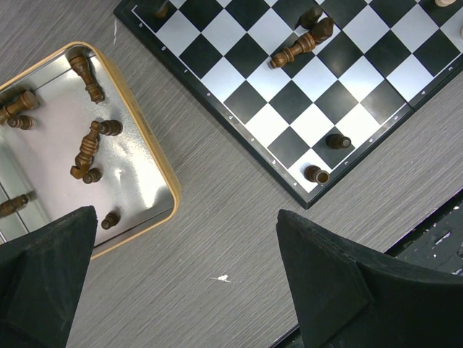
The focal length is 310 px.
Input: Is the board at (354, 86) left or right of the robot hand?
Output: Right, that's it.
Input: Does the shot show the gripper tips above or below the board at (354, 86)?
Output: The gripper tips appear below the board at (354, 86) in the shot.
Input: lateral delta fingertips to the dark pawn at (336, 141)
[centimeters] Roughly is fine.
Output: Around 14 cm right.
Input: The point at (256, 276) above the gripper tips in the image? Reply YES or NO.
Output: NO.
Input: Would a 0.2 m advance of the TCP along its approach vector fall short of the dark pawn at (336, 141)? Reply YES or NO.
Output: NO.
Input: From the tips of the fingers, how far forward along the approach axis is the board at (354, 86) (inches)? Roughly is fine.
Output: Still 7 in.
